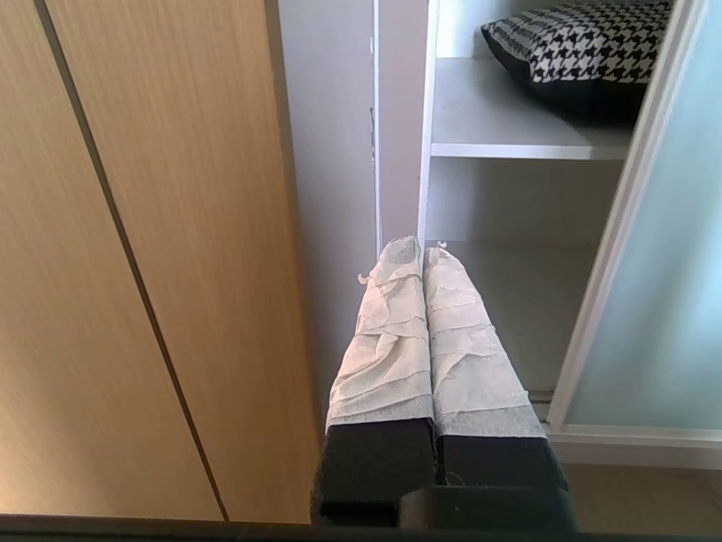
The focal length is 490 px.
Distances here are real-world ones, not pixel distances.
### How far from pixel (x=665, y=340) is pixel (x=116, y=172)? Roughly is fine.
27 inches

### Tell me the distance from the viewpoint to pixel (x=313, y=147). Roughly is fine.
20 inches

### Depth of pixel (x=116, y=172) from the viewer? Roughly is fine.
15 inches

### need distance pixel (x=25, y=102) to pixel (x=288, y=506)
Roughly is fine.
23 inches

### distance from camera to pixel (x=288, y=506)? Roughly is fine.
28 inches

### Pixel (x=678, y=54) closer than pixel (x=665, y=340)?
yes

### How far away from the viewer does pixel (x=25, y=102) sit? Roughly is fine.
14 inches

